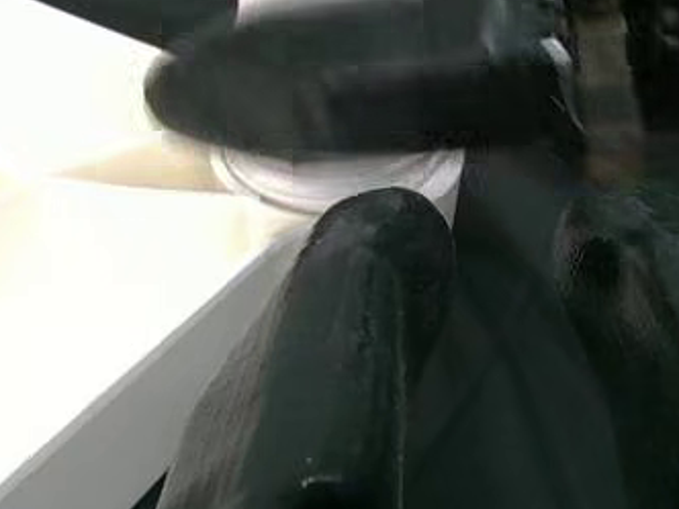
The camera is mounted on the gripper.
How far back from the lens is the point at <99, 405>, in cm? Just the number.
13.7
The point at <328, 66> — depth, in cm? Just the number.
12.5
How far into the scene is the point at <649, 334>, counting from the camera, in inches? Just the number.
2.7
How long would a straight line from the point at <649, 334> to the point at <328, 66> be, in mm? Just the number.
72
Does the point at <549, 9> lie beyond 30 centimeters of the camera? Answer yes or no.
No
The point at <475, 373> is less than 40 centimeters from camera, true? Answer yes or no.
Yes
